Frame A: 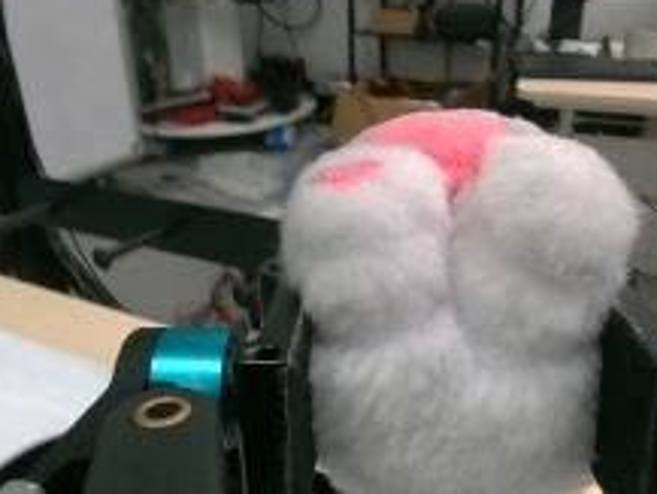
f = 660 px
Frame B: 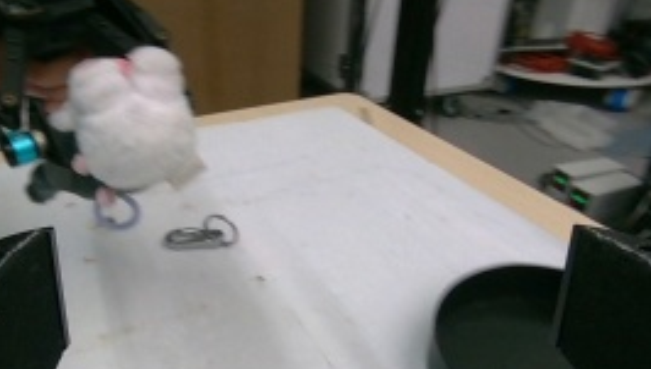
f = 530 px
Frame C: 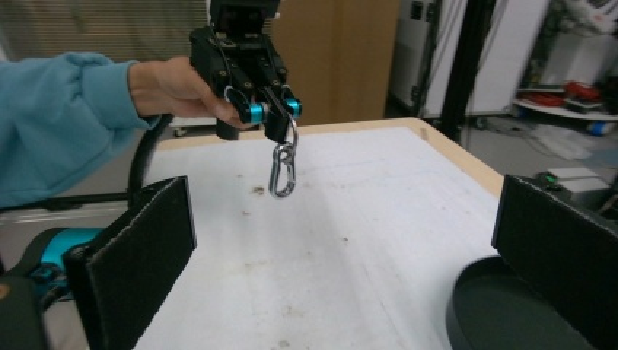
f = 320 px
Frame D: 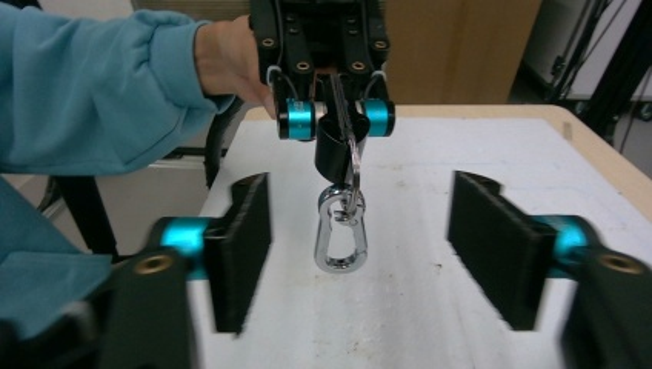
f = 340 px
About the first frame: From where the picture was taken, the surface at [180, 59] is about 10.1ft away.
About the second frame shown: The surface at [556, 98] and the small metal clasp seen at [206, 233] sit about 8.9ft from each other.
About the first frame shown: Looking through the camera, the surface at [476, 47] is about 9.9ft away.
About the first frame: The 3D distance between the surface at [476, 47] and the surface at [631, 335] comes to 10.4ft.
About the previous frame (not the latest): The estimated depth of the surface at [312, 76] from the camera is 6.4ft.
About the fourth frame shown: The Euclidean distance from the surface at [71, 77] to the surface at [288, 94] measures 0.9ft.
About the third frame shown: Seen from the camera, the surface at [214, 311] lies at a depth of 1.0ft.
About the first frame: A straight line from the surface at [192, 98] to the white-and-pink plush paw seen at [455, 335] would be 9.9ft long.
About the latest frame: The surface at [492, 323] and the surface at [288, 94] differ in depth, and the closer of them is the surface at [288, 94].
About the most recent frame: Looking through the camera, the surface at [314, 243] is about 1.1ft away.
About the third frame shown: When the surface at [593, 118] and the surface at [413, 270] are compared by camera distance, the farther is the surface at [593, 118].
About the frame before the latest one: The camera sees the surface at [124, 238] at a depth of 0.2ft.
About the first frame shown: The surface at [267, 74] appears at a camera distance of 10.9ft.
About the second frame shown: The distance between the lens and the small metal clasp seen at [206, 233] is 1.4ft.
